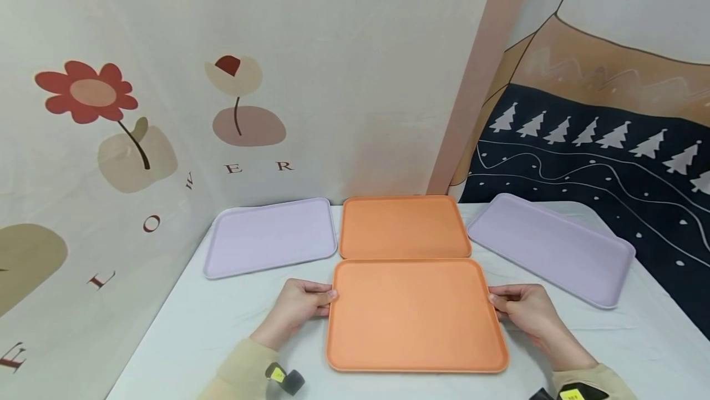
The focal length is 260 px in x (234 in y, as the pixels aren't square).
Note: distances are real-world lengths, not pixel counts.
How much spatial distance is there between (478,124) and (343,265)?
1.440 ft

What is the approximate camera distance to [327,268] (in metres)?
0.578

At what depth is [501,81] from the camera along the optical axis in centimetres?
50.2

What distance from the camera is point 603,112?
529 millimetres

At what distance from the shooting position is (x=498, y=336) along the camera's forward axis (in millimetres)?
449

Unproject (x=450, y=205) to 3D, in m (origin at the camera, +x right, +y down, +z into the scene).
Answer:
(0.225, 0.019, 0.692)

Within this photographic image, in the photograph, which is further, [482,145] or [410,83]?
[482,145]

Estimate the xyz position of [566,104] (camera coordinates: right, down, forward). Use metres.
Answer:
(0.396, -0.207, 0.514)

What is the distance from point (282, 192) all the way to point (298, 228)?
127 mm

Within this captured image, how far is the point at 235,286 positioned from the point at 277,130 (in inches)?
15.01

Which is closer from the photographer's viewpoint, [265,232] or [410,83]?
[410,83]

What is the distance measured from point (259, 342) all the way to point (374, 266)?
0.247 m

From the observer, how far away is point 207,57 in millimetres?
441

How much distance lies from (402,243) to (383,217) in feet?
0.324

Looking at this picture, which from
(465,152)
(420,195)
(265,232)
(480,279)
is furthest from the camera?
(420,195)

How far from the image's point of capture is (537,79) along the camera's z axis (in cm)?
48.9

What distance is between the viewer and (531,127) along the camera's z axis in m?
0.568

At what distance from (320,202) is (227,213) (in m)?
0.248

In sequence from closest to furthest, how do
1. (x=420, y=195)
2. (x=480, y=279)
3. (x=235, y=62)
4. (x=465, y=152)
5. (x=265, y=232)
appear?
(x=235, y=62)
(x=480, y=279)
(x=465, y=152)
(x=265, y=232)
(x=420, y=195)

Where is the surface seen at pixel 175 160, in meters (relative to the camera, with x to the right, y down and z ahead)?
(-0.380, -0.086, 0.523)

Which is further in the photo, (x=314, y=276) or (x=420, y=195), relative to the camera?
(x=420, y=195)

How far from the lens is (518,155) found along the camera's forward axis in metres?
0.625

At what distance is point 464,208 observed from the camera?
2.251 ft
